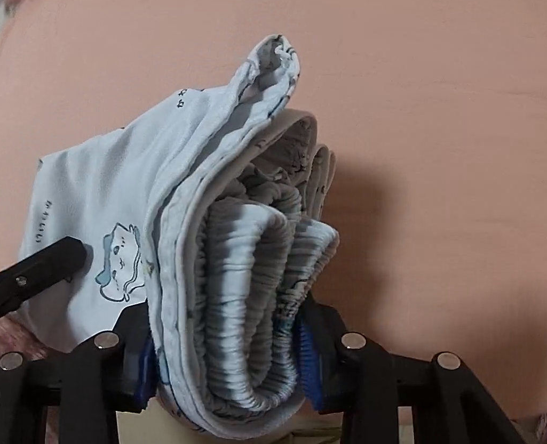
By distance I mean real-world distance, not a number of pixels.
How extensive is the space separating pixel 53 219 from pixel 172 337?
0.387 feet

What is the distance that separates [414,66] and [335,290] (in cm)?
11.5

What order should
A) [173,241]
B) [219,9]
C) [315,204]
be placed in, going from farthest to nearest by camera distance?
[219,9] > [315,204] > [173,241]

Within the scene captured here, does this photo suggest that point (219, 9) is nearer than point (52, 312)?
No

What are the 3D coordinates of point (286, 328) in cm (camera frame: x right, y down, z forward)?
(0.4, 3.0, 8.9)

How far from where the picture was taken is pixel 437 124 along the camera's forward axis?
130 mm

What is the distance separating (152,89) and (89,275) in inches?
5.56

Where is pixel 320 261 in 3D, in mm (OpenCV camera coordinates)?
(13, 11, 92)

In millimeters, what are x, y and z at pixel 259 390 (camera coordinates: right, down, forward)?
(-3, 48, 86)

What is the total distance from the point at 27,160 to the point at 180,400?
12.50 inches

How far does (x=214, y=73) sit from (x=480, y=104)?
0.510ft

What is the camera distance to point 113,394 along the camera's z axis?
0.195 feet

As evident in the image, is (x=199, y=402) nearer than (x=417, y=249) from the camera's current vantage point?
Yes

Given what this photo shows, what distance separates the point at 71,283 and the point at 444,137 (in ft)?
0.642

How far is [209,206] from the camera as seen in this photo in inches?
2.93

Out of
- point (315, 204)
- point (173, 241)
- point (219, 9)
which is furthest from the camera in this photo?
point (219, 9)

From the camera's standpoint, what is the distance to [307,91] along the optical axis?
0.161 metres

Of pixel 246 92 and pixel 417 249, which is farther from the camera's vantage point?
pixel 417 249

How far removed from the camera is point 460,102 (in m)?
0.129

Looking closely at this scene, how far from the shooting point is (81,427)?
4.5 centimetres

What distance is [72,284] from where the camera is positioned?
0.148m

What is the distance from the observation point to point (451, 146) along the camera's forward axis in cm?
12.6

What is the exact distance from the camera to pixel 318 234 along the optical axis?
0.090 metres
